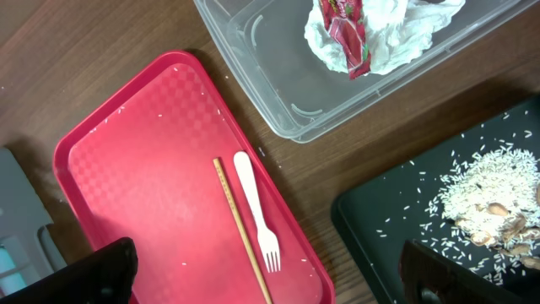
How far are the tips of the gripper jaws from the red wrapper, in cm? 27.8 centimetres
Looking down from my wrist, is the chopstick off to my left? yes
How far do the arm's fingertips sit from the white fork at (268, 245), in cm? 27.7 centimetres
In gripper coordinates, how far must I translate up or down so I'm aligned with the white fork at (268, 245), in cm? 18.9 centimetres down
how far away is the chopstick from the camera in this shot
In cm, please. 37.3 centimetres
